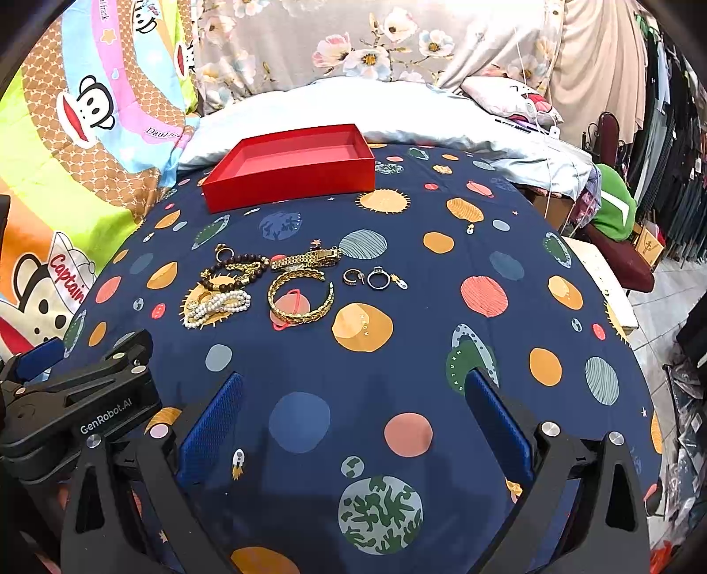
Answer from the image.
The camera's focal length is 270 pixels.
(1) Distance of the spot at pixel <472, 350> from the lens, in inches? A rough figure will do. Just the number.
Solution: 8
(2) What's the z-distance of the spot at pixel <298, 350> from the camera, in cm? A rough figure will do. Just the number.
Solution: 20
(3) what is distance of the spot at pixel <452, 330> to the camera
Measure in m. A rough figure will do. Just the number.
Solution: 0.21
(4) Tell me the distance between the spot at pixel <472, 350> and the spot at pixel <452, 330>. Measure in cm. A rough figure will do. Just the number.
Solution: 2
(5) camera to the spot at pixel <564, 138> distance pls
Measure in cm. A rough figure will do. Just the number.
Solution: 66
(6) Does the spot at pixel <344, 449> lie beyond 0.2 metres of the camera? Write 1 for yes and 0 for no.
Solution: 0
